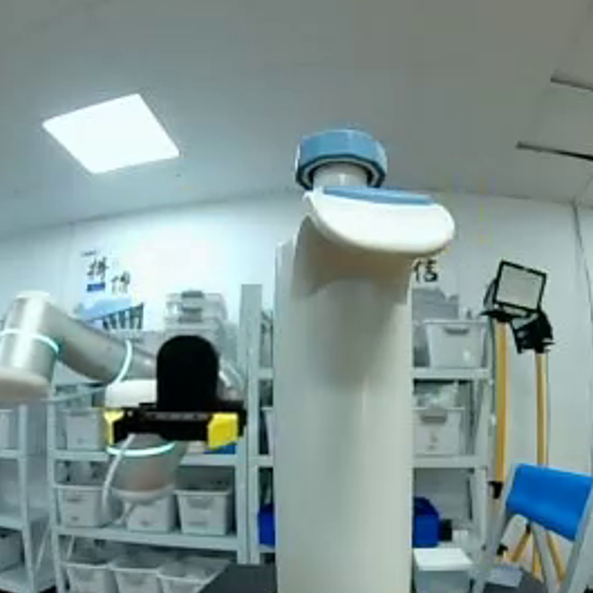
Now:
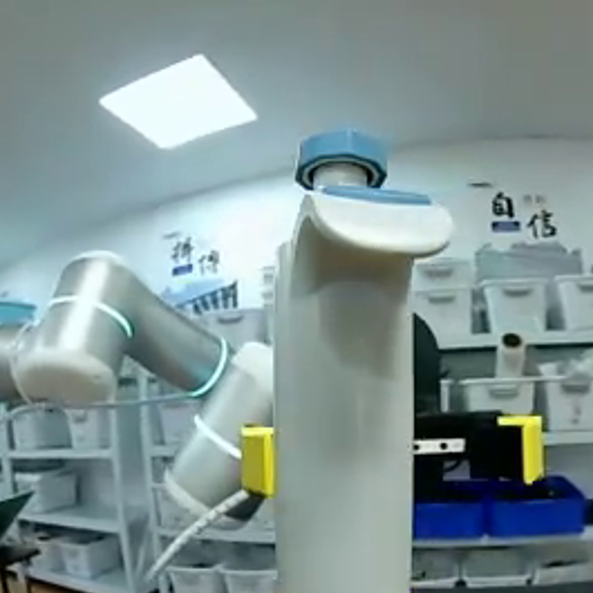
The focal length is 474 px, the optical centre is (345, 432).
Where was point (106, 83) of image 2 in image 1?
[50, 112]
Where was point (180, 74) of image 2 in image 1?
[117, 109]
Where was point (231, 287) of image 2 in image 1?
[138, 308]
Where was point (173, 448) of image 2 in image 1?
[77, 453]
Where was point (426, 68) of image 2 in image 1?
[334, 123]
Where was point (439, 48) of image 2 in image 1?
[348, 106]
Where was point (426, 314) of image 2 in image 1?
hidden
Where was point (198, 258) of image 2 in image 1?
[111, 278]
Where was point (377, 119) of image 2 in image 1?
[285, 164]
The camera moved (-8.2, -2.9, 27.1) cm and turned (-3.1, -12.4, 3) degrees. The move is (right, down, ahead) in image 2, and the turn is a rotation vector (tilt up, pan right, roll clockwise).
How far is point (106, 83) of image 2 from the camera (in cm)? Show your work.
Match in image 1: (50, 112)
Lens distortion: too large to triangulate
Estimated depth: about 151.5 cm
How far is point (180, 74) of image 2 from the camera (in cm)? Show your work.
Match in image 1: (117, 109)
Lens distortion: too large to triangulate
Estimated depth: about 154.3 cm
